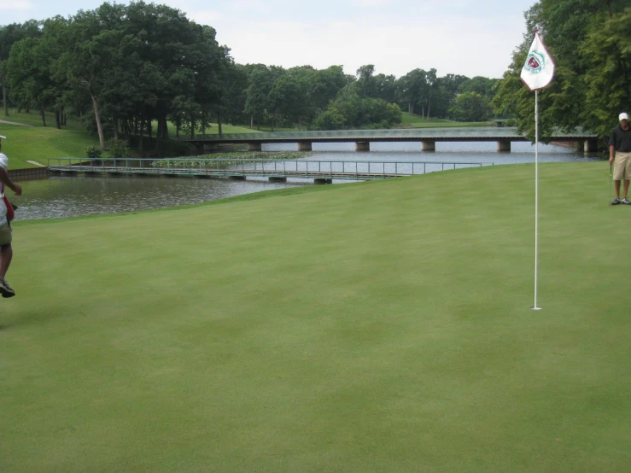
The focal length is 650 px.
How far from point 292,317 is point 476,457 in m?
3.39

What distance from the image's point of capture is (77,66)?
75688 mm

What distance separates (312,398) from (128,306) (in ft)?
12.2

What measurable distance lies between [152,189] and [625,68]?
35.4 meters

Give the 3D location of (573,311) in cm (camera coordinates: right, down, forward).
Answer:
(280, 81, 704)

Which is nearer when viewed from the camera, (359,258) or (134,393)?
(134,393)

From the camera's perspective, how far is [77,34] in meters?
77.0

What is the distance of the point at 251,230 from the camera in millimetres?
13828

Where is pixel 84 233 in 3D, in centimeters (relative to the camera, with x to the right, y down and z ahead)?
(-523, -7, 1465)

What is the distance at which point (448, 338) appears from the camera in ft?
20.6

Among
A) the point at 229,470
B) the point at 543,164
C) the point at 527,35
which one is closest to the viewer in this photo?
the point at 229,470

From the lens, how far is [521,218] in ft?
43.9

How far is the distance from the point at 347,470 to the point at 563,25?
5674cm

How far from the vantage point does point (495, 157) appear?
7106 centimetres

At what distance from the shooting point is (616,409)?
466 centimetres

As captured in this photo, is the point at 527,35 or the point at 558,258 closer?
the point at 558,258

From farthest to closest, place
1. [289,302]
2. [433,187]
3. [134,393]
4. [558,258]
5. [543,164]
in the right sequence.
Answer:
[543,164]
[433,187]
[558,258]
[289,302]
[134,393]

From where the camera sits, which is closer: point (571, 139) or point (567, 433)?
point (567, 433)

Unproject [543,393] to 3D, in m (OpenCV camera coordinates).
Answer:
(1.76, 1.21, 5.01)

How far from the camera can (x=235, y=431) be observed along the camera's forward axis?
179 inches

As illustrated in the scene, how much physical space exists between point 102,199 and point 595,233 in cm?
3814

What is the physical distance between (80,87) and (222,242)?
7232cm

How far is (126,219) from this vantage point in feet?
61.2
